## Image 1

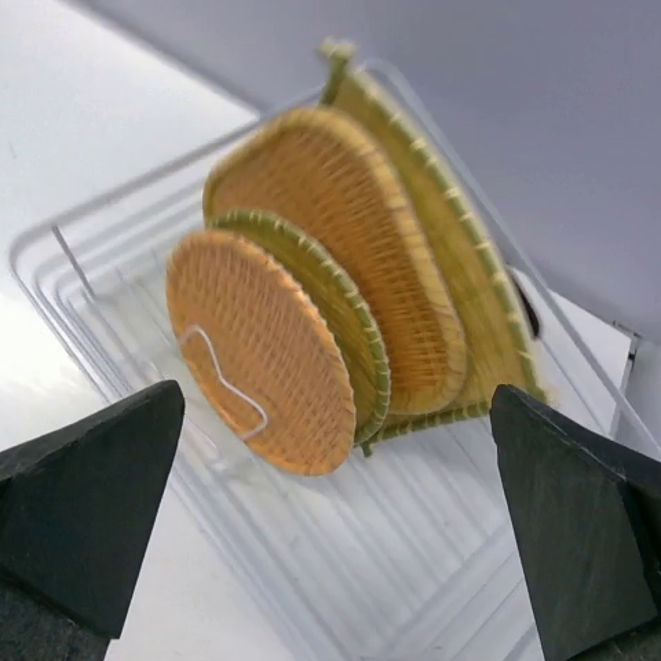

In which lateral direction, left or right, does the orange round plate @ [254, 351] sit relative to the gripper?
left
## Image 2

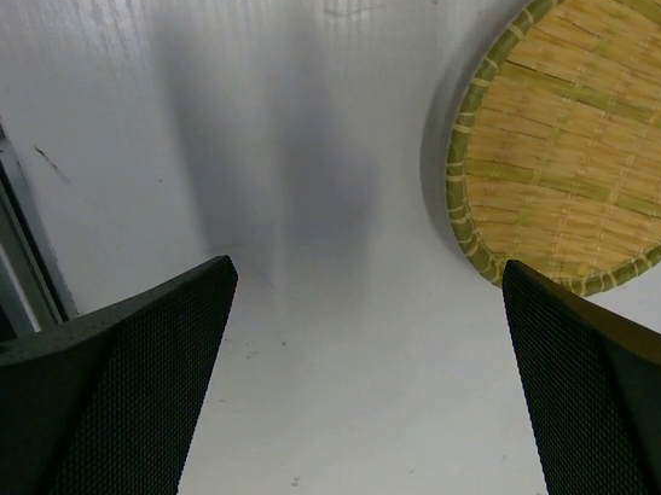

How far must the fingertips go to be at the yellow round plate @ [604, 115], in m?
0.159 meters
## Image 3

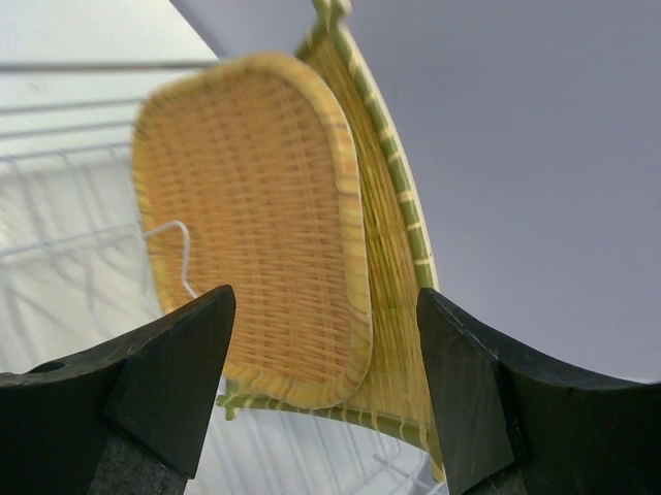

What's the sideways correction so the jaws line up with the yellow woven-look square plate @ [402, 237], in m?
0.035 meters right
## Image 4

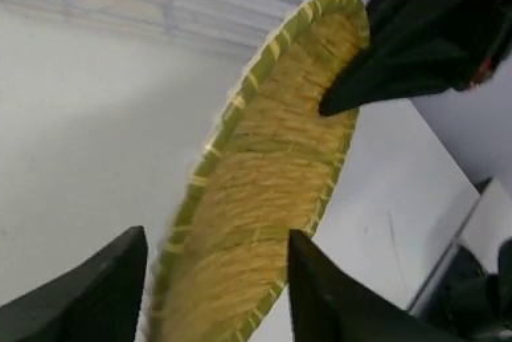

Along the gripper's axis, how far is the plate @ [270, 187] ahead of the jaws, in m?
0.077 meters
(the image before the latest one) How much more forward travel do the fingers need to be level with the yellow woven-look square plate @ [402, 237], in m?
0.043 meters
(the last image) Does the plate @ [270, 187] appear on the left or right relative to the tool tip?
right
